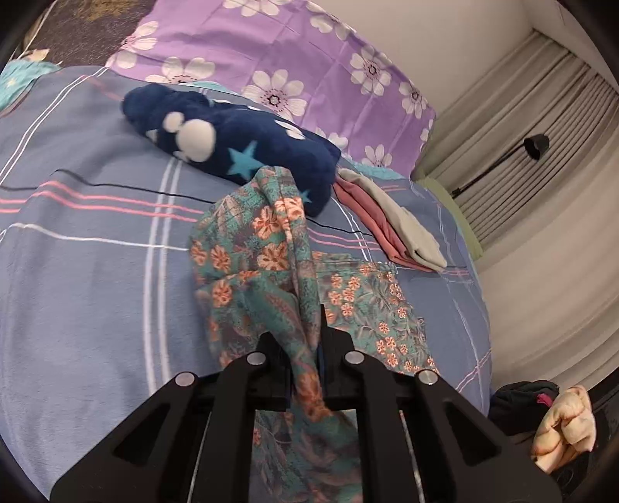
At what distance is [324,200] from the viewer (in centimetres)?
32.4

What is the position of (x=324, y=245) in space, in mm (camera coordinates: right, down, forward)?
(24, -8, 334)

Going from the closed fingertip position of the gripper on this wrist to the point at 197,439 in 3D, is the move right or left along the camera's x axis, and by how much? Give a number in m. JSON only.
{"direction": "left", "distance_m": 0.033}

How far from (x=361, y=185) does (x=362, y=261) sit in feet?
0.77

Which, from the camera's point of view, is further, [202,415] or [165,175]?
[165,175]

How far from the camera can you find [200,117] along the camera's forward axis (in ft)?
0.85

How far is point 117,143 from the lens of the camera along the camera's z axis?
0.22 meters

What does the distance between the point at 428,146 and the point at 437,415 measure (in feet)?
5.51

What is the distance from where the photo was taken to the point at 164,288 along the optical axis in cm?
17.4

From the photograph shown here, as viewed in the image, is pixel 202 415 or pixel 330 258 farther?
pixel 330 258

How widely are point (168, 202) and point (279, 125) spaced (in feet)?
0.64

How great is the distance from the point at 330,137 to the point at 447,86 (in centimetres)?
100.4

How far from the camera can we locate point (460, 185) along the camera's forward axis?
3.904 feet

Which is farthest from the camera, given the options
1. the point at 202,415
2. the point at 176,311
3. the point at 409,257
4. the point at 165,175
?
the point at 409,257

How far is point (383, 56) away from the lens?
30.05 inches

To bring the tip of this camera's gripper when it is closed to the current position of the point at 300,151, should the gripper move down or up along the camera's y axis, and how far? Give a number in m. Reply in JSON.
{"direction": "up", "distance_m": 0.170}

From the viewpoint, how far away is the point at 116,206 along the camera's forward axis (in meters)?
0.18

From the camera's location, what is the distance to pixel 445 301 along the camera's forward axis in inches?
18.84

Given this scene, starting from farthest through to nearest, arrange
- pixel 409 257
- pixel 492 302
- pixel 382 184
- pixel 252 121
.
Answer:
pixel 492 302
pixel 382 184
pixel 409 257
pixel 252 121

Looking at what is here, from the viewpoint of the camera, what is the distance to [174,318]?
0.17 metres

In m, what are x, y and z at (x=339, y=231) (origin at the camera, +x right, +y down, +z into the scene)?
(0.054, -0.034, 0.392)

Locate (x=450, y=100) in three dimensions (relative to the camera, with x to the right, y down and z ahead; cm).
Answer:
(95.3, -100.4, 113.4)

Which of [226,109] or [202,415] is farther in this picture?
[226,109]

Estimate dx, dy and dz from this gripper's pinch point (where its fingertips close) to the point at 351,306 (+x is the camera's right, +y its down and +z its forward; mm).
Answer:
(58, 38, 172)

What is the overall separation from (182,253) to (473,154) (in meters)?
1.57

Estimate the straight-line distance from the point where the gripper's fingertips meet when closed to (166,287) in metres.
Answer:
0.13

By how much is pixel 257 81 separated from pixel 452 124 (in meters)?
1.29
